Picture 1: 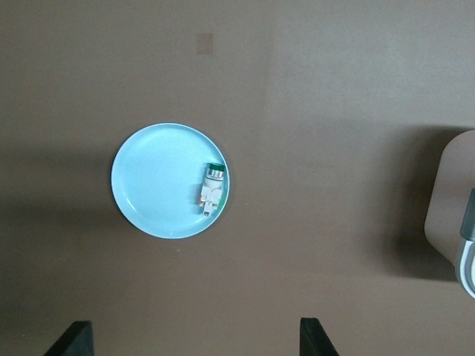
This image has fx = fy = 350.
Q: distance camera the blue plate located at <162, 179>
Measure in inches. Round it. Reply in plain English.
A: In this image, the depth of the blue plate located at <162, 179> is roughly 22in.
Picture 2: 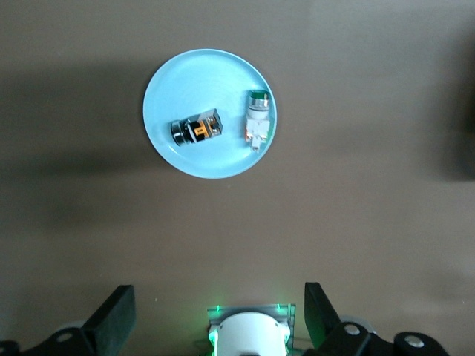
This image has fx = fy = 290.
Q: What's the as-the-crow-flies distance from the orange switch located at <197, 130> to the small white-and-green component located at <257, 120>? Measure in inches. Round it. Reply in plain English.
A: From the orange switch located at <197, 130> to the small white-and-green component located at <257, 120> it is 3in.
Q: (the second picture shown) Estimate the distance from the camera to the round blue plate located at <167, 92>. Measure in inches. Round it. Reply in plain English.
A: The photo places the round blue plate located at <167, 92> at a depth of 16in.
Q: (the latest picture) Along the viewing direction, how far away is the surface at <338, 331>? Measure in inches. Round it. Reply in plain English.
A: The surface at <338, 331> is at a depth of 4in.
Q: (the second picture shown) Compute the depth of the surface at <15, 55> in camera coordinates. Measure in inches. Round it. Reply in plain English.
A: The surface at <15, 55> sits 15in from the camera.
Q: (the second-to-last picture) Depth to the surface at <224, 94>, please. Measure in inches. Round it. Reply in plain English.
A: From the lens, the surface at <224, 94> is about 21in away.
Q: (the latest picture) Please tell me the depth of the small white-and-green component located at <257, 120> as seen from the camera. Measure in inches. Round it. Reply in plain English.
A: Looking through the camera, the small white-and-green component located at <257, 120> is about 15in away.
